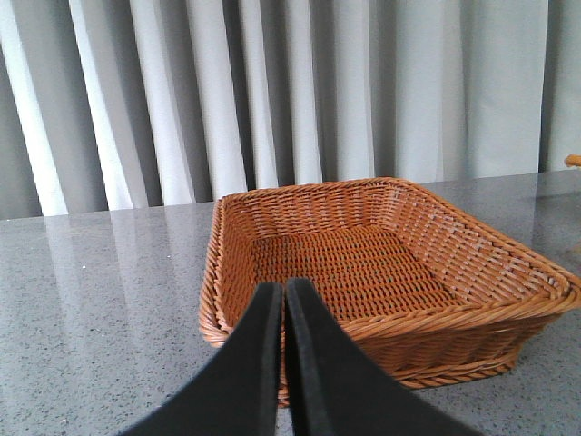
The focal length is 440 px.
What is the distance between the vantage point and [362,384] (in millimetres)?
68

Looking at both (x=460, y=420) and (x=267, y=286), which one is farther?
(x=460, y=420)

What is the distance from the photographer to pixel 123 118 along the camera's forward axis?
734mm

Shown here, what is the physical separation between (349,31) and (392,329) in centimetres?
56.7

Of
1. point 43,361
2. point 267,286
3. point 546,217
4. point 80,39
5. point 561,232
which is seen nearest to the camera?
point 267,286

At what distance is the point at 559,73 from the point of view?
718 mm

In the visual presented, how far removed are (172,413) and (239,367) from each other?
15mm

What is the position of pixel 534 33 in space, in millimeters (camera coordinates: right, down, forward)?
(382, -258, 705)

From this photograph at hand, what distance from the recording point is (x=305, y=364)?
7.6 cm

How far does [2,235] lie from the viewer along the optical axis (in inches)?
26.53

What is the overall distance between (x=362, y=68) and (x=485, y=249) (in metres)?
0.428

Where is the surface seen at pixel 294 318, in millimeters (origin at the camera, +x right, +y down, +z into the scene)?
(1, 25, 93)

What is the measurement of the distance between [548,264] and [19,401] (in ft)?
1.233

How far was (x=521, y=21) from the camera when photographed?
0.702m

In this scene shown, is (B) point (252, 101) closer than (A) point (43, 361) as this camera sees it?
No

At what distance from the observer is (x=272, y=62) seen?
2.389ft

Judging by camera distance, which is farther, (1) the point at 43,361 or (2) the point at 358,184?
(2) the point at 358,184

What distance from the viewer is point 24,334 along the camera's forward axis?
1.293ft

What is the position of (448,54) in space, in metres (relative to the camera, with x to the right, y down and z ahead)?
(0.251, -0.229, 0.718)

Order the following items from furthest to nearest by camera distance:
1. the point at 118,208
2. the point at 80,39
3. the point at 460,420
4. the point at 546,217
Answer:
the point at 118,208
the point at 80,39
the point at 546,217
the point at 460,420

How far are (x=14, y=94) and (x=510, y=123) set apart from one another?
805 millimetres

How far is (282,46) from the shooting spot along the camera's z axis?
0.733 meters

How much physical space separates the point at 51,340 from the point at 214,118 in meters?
0.440
